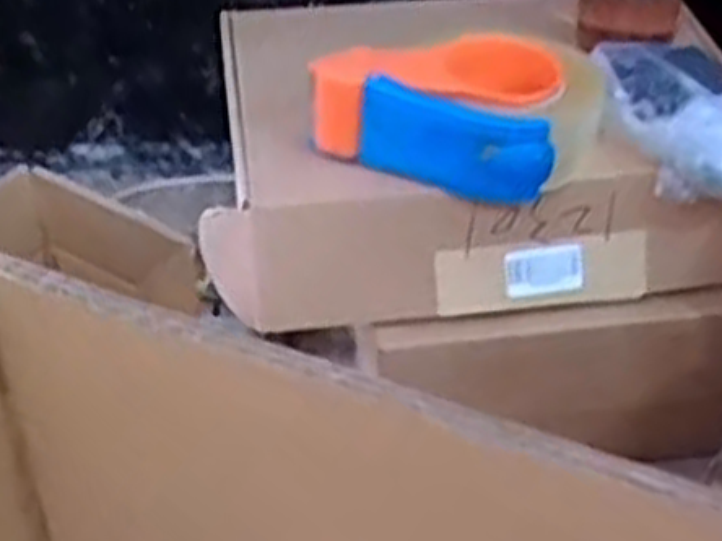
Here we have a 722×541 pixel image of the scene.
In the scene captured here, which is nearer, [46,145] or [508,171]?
[508,171]

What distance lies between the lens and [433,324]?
77.7cm

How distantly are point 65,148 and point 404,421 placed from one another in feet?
2.706

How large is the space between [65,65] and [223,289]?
0.287 m

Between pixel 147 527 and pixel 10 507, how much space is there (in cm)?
3.3

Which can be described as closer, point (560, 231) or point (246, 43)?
point (560, 231)

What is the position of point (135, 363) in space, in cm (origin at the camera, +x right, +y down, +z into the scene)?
(-4.8, 2.0, 26.2)

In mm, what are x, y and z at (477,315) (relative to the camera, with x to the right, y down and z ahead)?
(76, 30, 778)

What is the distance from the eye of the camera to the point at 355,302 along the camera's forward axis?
0.766m

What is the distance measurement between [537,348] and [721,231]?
0.142 meters

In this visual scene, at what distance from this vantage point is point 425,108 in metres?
0.725

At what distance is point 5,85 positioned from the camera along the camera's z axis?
962mm

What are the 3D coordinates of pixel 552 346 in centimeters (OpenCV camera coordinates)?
(12.6, 5.0, 78.6)

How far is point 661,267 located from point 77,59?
1.586 ft

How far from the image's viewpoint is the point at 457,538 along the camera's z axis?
254mm

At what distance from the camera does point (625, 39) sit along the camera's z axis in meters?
0.880

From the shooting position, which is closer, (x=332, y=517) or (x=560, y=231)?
(x=332, y=517)

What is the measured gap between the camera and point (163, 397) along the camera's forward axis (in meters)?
0.267

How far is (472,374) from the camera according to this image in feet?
2.589

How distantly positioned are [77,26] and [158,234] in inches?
11.15

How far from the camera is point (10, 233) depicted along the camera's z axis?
30.30 inches

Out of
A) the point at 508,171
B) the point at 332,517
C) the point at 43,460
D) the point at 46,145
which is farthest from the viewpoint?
the point at 46,145

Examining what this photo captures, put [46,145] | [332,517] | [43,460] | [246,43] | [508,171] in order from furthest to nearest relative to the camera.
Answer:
[46,145], [246,43], [508,171], [43,460], [332,517]
